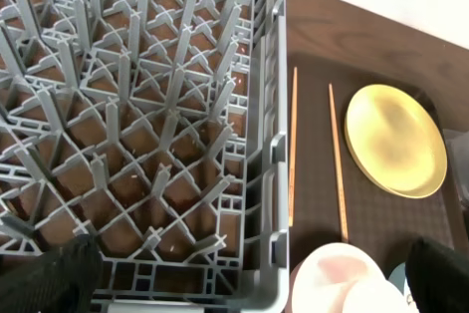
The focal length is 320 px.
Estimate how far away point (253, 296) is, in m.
0.289
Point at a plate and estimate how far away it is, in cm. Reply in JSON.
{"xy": [391, 133], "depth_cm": 50.7}
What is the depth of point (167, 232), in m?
0.330
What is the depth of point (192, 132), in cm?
37.8
